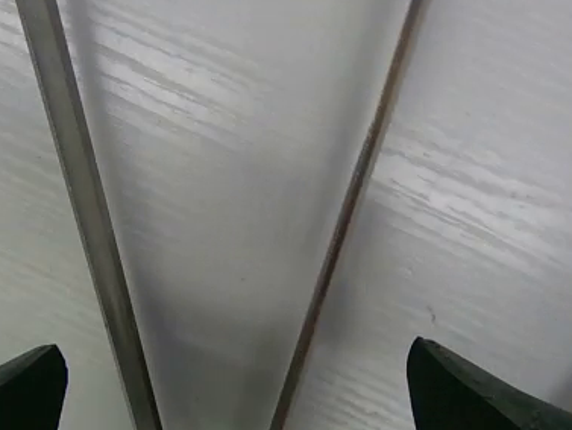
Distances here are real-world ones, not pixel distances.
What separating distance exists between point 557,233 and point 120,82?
5.17 inches

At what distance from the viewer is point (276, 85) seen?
0.559ft

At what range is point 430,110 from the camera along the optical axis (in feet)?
0.563

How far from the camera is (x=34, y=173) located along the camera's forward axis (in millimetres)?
172

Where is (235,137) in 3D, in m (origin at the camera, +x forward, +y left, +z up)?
(0.172, 0.014, 0.022)

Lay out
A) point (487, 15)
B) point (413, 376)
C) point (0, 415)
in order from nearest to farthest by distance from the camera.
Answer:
point (0, 415)
point (413, 376)
point (487, 15)

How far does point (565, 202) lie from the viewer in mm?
175

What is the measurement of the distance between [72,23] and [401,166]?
3.92 inches

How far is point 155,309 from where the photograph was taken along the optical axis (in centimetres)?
17.7

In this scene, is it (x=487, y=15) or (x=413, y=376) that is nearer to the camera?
(x=413, y=376)

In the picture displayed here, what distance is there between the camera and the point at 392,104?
17.1 centimetres

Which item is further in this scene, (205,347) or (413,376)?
(205,347)

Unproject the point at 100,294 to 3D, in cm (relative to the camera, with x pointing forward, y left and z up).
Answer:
(17.6, 5.6, -2.4)

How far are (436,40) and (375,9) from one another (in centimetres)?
1.8

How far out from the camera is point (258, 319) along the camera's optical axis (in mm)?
178

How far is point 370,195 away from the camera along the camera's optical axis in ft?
0.571

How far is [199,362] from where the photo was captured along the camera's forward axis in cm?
17.9

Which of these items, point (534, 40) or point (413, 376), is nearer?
point (413, 376)

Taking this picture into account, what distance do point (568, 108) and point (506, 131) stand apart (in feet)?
0.058

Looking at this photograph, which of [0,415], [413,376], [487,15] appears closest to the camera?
[0,415]

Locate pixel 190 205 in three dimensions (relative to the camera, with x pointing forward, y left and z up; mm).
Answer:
(174, 28, 2)

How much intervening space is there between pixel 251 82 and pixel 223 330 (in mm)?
72

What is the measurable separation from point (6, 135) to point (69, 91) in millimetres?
22
